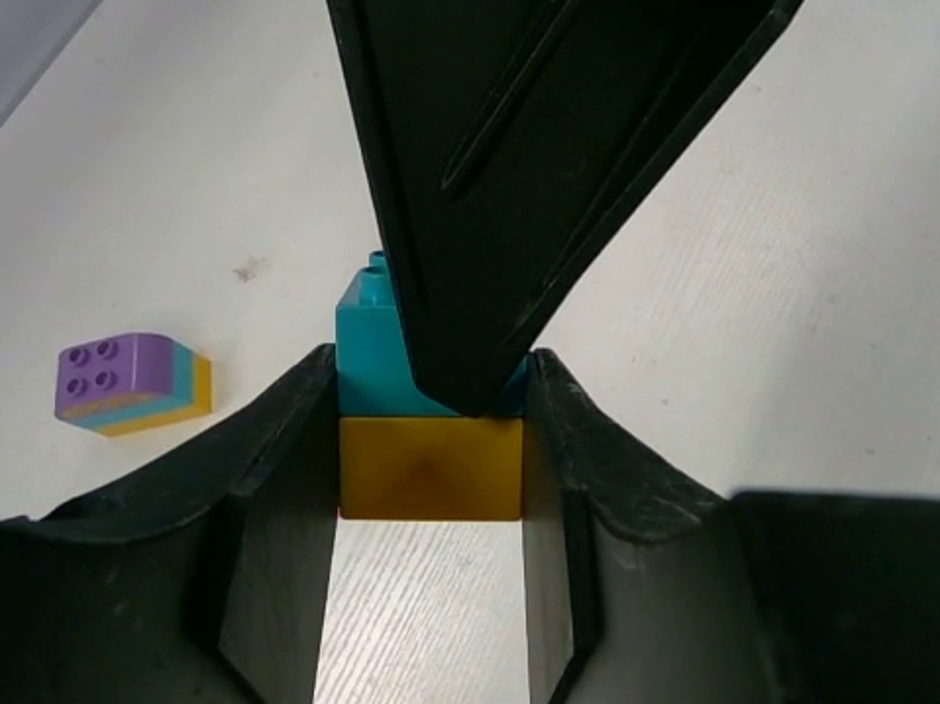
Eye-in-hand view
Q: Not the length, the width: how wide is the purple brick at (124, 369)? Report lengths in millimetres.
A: 34 millimetres
